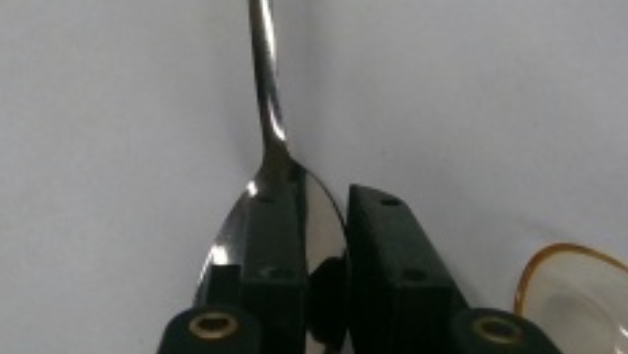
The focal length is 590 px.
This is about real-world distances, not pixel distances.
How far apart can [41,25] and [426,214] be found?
0.101 m

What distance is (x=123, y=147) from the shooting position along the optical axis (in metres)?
0.127

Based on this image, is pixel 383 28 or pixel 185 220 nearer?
pixel 185 220

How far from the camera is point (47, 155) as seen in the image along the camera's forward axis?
0.125 metres

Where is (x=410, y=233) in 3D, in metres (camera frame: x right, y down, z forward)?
(0.013, 0.008, 0.085)

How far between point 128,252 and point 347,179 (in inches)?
1.90

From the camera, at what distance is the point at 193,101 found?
0.132 m

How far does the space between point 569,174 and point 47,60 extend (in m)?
0.120

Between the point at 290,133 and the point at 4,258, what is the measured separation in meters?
0.066

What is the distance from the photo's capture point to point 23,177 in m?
0.123

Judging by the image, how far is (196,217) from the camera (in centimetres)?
12.1

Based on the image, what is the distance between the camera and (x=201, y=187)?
12.4cm

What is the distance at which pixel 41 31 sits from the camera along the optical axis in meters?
0.138

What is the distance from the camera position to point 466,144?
0.132 meters

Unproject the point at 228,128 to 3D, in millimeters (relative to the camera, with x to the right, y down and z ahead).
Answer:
(-19, -11, 130)

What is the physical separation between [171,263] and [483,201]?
6.6 centimetres

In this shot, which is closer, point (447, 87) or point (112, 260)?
point (112, 260)

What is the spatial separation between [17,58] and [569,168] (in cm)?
12.8

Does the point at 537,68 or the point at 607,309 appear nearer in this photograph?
the point at 607,309

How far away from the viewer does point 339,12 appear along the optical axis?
0.471 feet

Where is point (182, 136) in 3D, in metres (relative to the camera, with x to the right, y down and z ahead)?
(-0.029, -0.009, 0.128)
